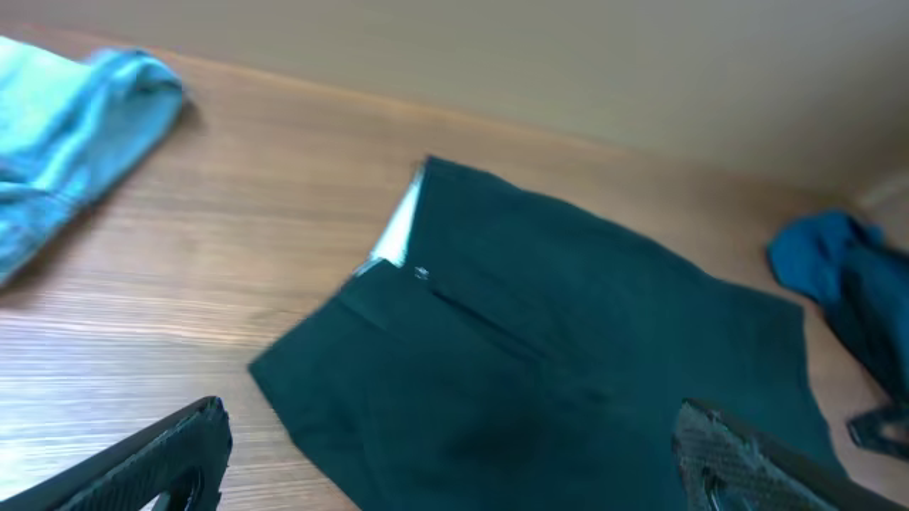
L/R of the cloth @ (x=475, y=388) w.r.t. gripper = right
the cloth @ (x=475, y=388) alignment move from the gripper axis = right by 17 millimeters / down by 199 millimeters
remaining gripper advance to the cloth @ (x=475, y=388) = 230 millimeters
